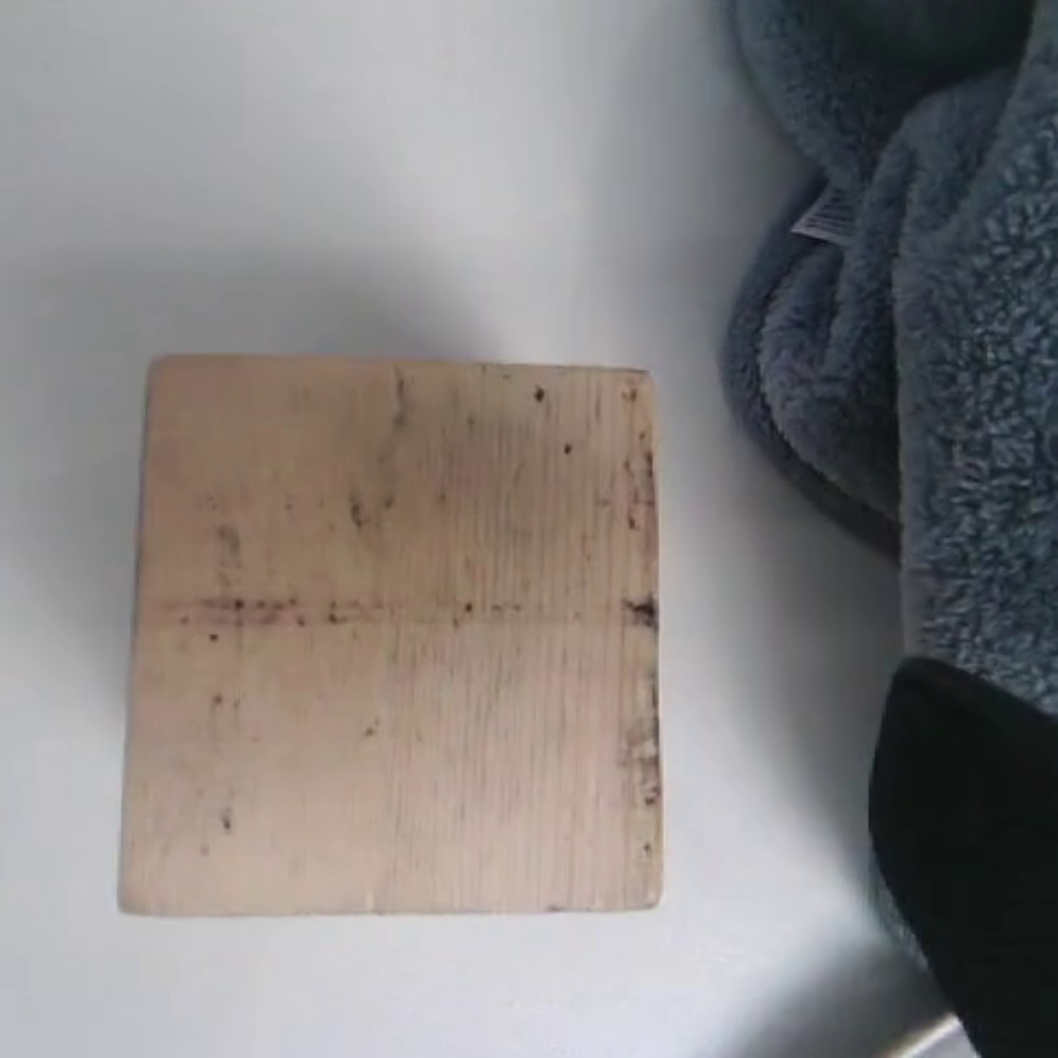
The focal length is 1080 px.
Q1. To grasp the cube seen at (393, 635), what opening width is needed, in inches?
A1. around 3.0 in

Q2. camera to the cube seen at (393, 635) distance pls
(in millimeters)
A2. around 157 mm

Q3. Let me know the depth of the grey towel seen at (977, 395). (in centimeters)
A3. around 17.2 cm

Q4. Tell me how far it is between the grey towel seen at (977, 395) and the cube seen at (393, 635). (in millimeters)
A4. around 99 mm

